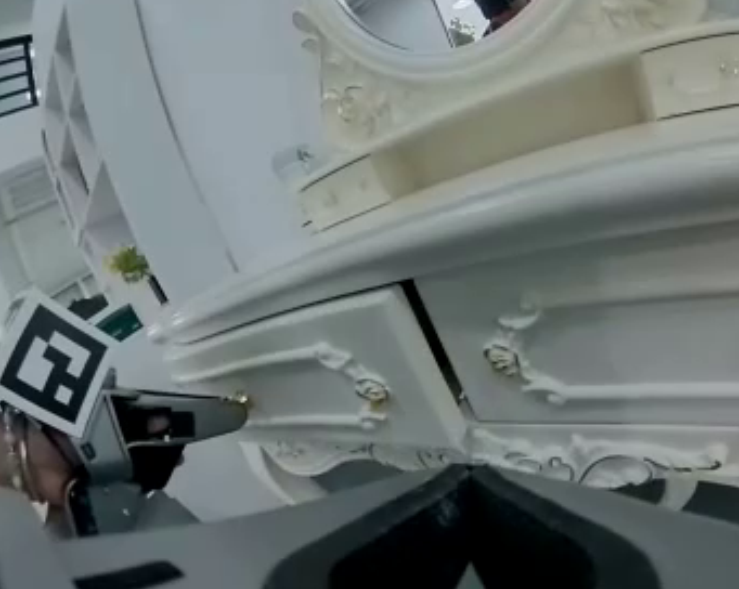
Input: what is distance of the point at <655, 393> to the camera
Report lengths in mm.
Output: 120
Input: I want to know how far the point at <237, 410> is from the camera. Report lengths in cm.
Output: 27.5
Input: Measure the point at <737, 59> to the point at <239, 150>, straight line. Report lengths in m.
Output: 0.991
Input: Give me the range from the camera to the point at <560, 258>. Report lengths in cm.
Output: 12.3
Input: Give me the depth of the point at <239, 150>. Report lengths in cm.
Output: 84.5
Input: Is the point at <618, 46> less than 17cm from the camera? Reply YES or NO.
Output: NO
